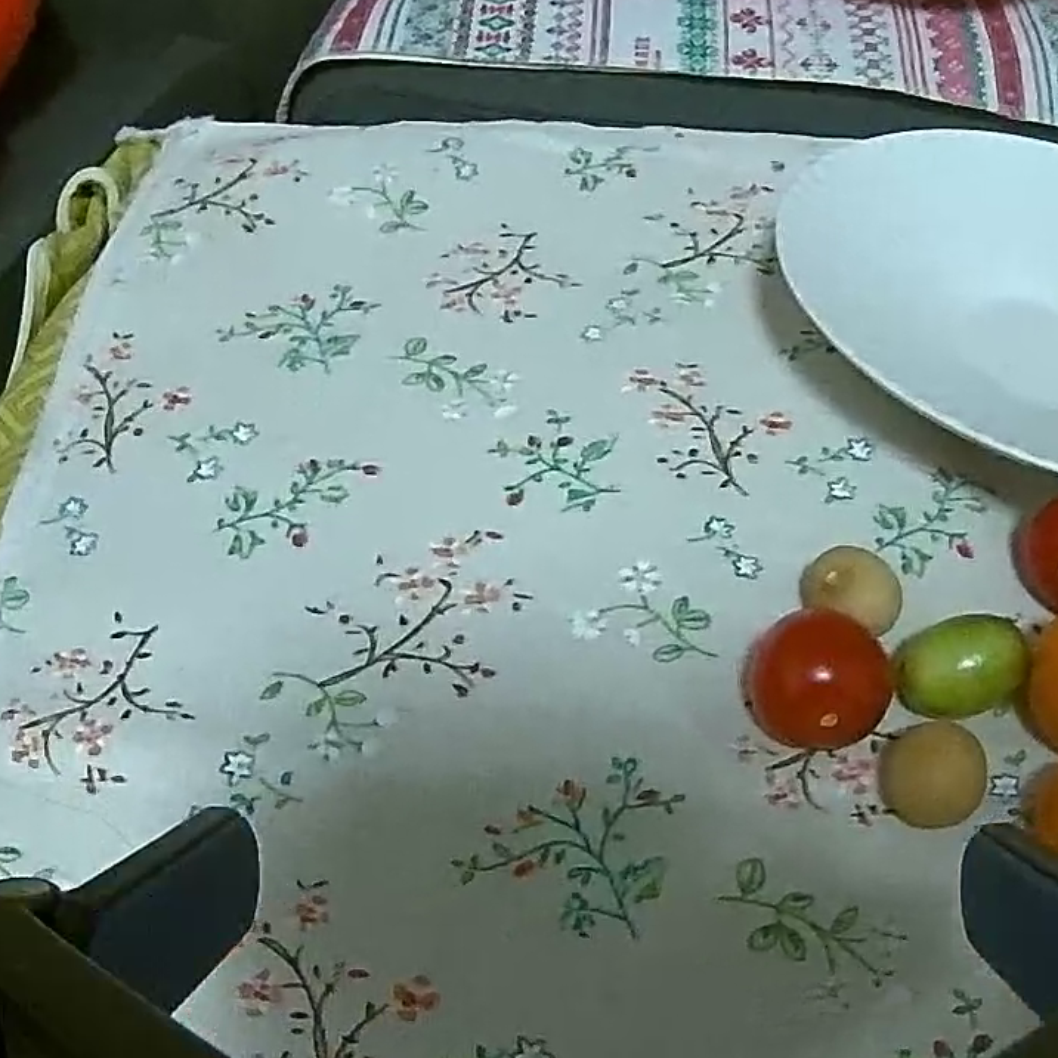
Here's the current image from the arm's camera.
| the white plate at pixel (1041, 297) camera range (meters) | 0.407 |
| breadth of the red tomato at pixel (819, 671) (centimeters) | 3.8 |
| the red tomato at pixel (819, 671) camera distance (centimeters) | 27.1 |
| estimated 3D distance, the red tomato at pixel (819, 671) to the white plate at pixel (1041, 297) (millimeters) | 225 |
